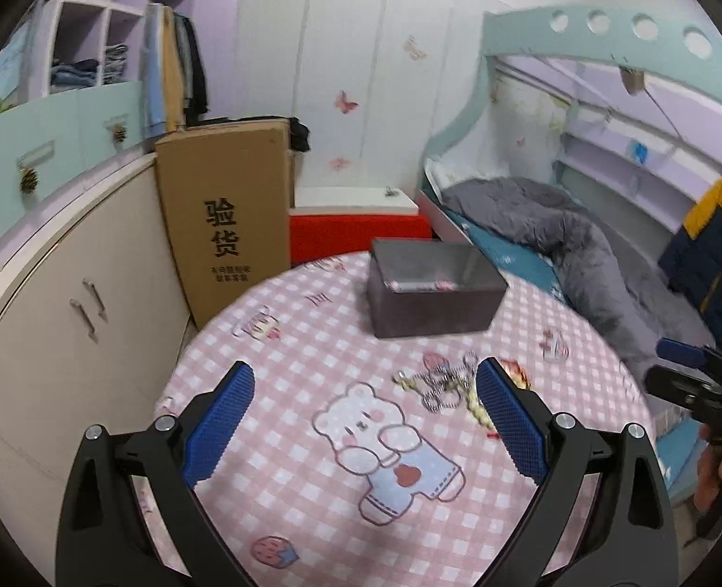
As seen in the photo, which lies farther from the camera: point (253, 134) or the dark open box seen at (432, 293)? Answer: Point (253, 134).
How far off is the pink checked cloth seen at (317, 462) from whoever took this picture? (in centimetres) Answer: 19.8 centimetres.
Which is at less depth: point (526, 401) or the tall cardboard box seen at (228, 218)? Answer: Point (526, 401).
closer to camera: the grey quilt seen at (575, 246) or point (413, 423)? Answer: Point (413, 423).
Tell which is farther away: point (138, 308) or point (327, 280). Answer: Point (138, 308).
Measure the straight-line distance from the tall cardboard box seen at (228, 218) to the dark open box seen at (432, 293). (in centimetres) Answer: 83.3 centimetres.
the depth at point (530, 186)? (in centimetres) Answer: 139.8 centimetres.
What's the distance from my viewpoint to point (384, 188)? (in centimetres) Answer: 164.2 centimetres.
